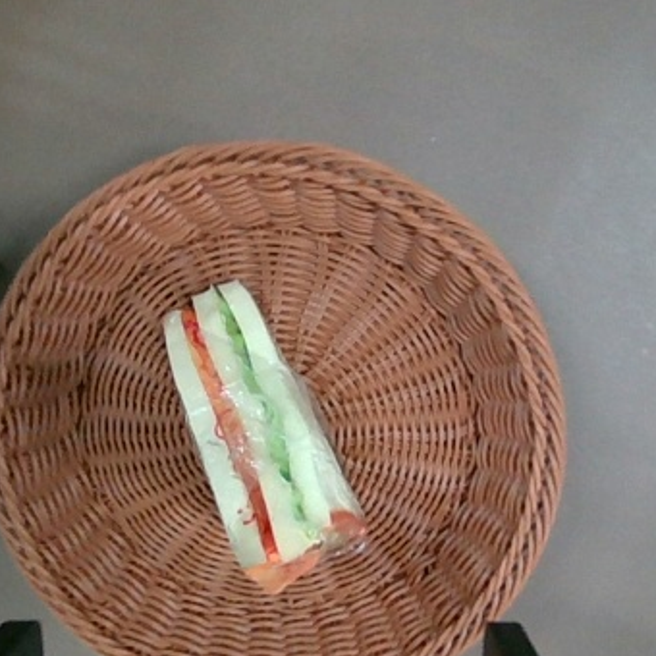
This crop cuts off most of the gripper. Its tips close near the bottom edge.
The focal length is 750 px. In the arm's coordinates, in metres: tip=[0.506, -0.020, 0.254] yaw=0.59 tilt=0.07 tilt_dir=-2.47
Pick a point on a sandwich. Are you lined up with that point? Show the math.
Sandwich: pixel (257, 435)
Going straight down, the gripper lands at: (322, 448)
Error right in the image ≈ -0.028 m
Error up in the image ≈ 0.007 m
Image right, in the arm's axes = (cos(yaw), sin(yaw)) = (cos(0.59), sin(0.59)) = (0.831, 0.556)
Image up, in the arm's axes = (-sin(yaw), cos(yaw)) = (-0.556, 0.831)
Move = error right × image right + error up × image up = -0.028 × (0.831, 0.556) + 0.007 × (-0.556, 0.831) = (-0.027, -0.010) m
New position = tip + move = (0.506, -0.020) + (-0.027, -0.010) = (0.479, -0.030) m
Length of the move = √((-0.027)² + (-0.010)²) = 0.029 m
Lined up (within 0.02 m)? 0.029 ≥ 0.02, so no
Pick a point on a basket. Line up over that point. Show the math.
Basket: pixel (448, 307)
Going straight down, the gripper lands at: (322, 448)
Error right in the image ≈ 0.060 m
Error up in the image ≈ 0.057 m
Image right, in the arm's axes = (cos(yaw), sin(yaw)) = (cos(0.59), sin(0.59)) = (0.831, 0.556)
Image up, in the arm's axes = (-sin(yaw), cos(yaw)) = (-0.556, 0.831)
Move = error right × image right + error up × image up = 0.060 × (0.831, 0.556) + 0.057 × (-0.556, 0.831) = (0.018, 0.081) m
New position = tip + move = (0.506, -0.020) + (0.018, 0.081) = (0.524, 0.061) m
Length of the move = √(0.018² + 0.081²) = 0.083 m
Lined up already (within 0.02 m)? 0.083 ≥ 0.02, so no
